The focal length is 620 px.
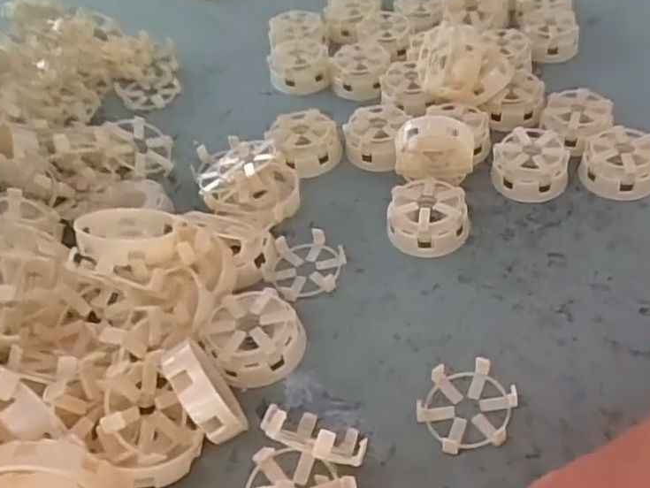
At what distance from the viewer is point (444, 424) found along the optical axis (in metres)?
0.383

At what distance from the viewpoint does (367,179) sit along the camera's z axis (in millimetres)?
567

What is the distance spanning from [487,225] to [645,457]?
26.2 cm

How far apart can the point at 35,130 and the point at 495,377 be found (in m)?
0.458

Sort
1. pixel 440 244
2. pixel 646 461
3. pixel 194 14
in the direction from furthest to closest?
1. pixel 194 14
2. pixel 440 244
3. pixel 646 461

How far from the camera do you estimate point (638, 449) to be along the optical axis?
27.7cm

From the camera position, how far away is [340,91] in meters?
0.659

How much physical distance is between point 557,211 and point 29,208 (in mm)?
420

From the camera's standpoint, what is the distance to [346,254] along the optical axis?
0.498 meters

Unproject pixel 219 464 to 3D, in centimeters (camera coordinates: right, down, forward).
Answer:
(-6.3, 14.0, 39.6)

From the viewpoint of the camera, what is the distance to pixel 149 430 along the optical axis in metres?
0.385

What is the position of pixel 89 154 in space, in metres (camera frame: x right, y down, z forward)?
(-0.202, -0.077, 0.601)

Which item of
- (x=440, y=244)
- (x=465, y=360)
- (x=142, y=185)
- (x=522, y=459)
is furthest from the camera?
(x=142, y=185)

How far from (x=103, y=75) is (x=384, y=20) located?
312 mm

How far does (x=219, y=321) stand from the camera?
1.453 ft

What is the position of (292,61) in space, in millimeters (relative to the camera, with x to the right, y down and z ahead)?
(-27, -187, 670)

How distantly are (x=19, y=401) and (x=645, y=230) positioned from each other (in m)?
0.450

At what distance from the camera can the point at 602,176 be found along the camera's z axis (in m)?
0.488

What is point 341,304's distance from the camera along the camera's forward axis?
476 millimetres

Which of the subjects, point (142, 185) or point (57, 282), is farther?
point (142, 185)

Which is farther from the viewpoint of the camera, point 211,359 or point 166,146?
point 166,146

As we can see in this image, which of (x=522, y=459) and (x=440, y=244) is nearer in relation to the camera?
(x=522, y=459)

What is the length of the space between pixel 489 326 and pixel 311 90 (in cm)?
35.5
